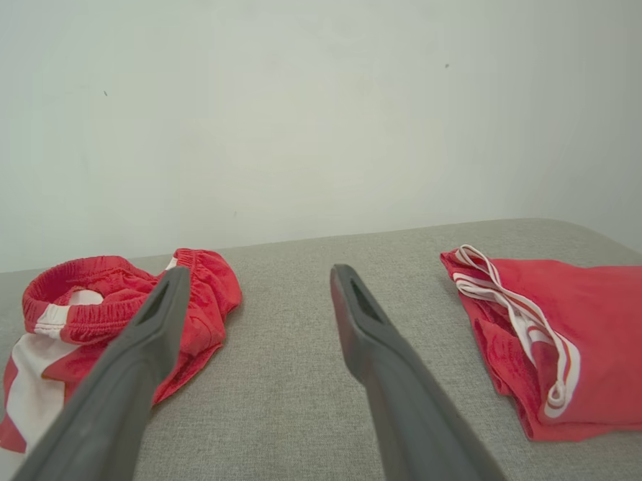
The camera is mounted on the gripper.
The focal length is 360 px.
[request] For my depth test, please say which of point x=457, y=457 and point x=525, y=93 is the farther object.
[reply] point x=525, y=93
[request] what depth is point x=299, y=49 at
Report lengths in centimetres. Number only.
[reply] 58.1
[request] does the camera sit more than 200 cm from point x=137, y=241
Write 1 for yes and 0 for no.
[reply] 0
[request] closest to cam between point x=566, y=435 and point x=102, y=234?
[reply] point x=566, y=435
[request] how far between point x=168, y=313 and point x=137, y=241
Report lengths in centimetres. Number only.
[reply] 68.0
